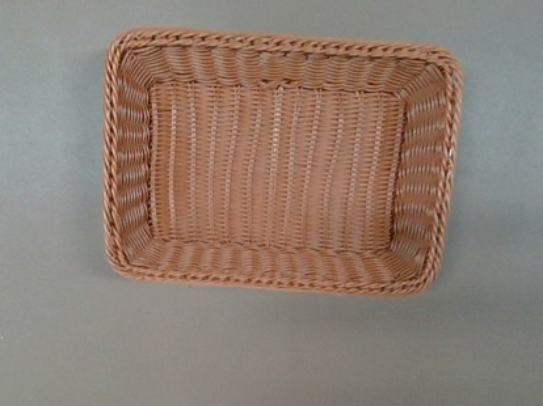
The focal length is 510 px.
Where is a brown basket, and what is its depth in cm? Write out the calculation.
Location: (276, 160)
Edges: (106, 150), (452, 173)
Span in pixels = sqrt((452 - 106)^2 + (173 - 150)^2) = 347 px
Real span ≈ 34.3 cm
Distance = focal length * real span / span in pixels = 510 * 34.3 / 347 = 50.4 cm
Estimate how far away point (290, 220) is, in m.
0.57
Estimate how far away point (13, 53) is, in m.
0.54
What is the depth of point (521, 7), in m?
0.53
